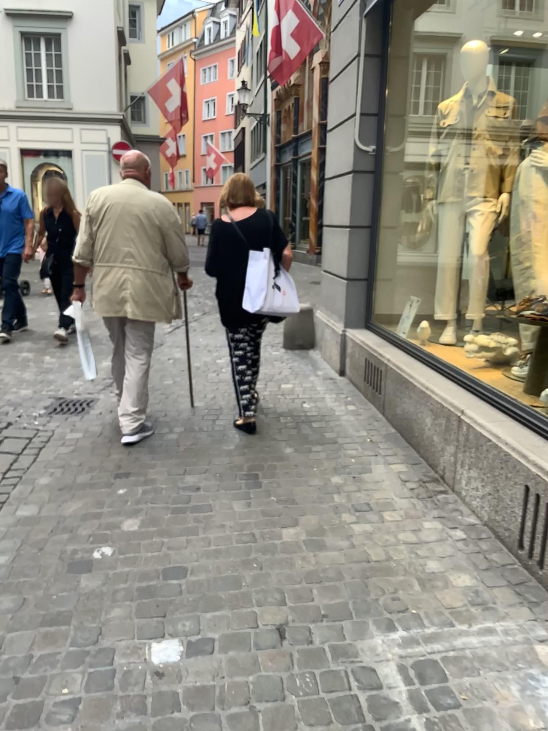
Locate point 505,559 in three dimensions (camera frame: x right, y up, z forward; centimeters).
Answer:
(89, -77, 234)

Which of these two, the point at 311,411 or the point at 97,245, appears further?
the point at 311,411

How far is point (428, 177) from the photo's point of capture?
4754 millimetres

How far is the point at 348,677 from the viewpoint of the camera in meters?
1.76

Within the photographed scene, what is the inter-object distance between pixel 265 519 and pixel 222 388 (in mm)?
2015

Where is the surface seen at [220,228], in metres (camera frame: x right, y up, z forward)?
(-0.32, 0.78, 3.68)

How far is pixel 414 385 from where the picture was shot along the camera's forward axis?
135 inches

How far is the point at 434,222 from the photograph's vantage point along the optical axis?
15.7 ft

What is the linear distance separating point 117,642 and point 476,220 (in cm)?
309

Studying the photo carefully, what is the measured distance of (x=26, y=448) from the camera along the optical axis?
354 centimetres

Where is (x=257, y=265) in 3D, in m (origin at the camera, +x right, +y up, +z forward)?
(-0.09, 0.54, 3.60)

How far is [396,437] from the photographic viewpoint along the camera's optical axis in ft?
11.8

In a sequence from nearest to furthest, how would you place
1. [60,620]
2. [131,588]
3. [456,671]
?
[456,671] < [60,620] < [131,588]

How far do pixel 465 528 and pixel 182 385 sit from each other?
2.63 metres

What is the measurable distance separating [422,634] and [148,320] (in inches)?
91.8

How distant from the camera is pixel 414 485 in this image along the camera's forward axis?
2.97 metres

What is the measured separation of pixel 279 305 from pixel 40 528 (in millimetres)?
1776

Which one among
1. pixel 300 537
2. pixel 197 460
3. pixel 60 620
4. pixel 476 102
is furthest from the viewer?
pixel 476 102

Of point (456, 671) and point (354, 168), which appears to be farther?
point (354, 168)

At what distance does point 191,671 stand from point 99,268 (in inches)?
92.6

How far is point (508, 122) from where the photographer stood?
3.72 metres

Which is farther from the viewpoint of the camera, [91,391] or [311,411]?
[91,391]

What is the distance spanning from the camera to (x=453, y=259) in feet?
13.6
